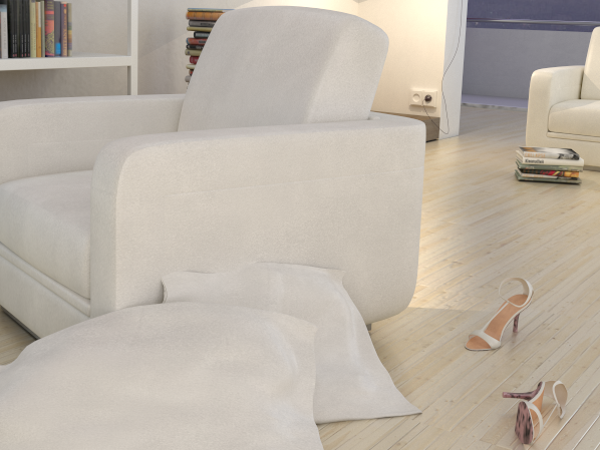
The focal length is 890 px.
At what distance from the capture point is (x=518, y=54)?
9.64 metres

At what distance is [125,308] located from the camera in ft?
5.92

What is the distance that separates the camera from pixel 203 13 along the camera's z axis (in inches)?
179

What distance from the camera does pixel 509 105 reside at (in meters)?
8.76

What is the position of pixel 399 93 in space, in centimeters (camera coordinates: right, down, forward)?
(72, -95, 642)

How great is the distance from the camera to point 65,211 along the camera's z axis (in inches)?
79.9

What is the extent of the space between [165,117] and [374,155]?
790mm

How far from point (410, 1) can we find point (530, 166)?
2.00 metres

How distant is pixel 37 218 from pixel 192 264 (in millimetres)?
447

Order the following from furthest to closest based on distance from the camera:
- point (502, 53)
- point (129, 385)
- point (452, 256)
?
point (502, 53) → point (452, 256) → point (129, 385)

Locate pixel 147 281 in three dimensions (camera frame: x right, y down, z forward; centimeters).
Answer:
(-31, 11, 183)

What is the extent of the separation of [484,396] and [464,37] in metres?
4.77

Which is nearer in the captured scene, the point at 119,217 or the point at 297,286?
the point at 119,217

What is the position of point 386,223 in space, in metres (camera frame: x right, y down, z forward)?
(0.22, 0.00, 2.21)

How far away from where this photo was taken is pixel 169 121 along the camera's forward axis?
8.73ft

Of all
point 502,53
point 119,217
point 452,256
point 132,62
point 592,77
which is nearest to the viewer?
point 119,217

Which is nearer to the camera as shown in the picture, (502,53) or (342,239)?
(342,239)

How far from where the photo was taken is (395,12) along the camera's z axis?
6.32m

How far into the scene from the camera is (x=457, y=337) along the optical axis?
7.91 ft

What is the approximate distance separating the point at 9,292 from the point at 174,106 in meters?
0.74

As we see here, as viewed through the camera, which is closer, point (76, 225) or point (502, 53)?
point (76, 225)

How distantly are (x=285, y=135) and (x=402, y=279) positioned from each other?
554 mm

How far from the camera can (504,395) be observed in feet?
6.46
